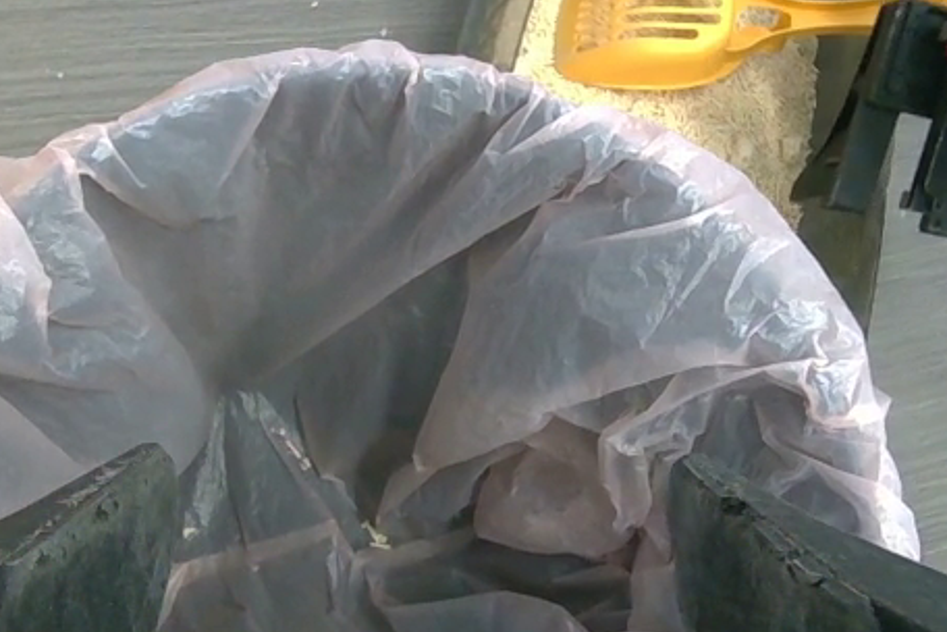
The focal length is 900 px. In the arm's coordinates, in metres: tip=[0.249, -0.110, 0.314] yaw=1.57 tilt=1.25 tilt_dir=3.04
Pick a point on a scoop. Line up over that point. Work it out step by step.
Scoop: at (669, 13)
Going straight down, the gripper lands at: (259, 599)
Offset right in the picture ≈ 0.208 m
Offset up in the picture ≈ 0.327 m
Picture right, in the arm's axes = (cos(yaw), sin(yaw)) = (cos(1.57), sin(1.57)) = (0.001, 1.000)
Picture up, in the arm's axes = (-sin(yaw), cos(yaw)) = (-1.000, 0.001)
Move = offset right × picture right + offset up × picture up = 0.208 × (0.001, 1.000) + 0.327 × (-1.000, 0.001) = (-0.327, 0.208) m
New position = tip + move = (0.249, -0.110) + (-0.327, 0.208) = (-0.078, 0.098) m
Distance to move = √((-0.327)² + 0.208²) = 0.388 m
Lined up before the move (within 0.02 m)? 0.388 ≥ 0.02, so no
